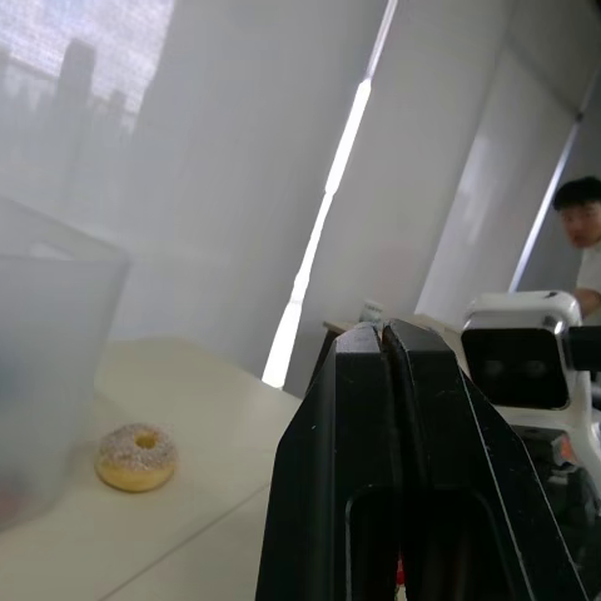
The small donut is approximately 7.6 cm in width.
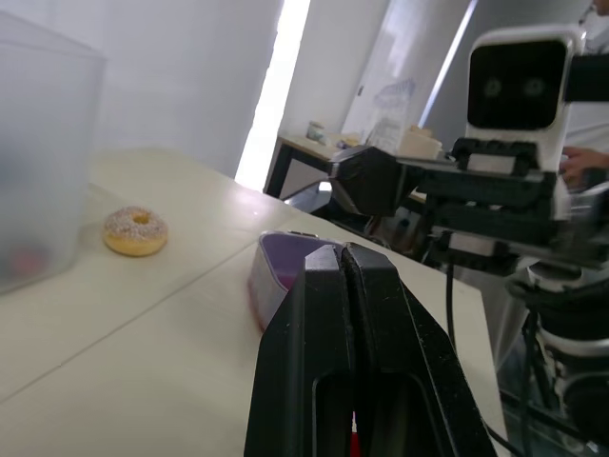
The doughnut is approximately 7.7 cm in width.
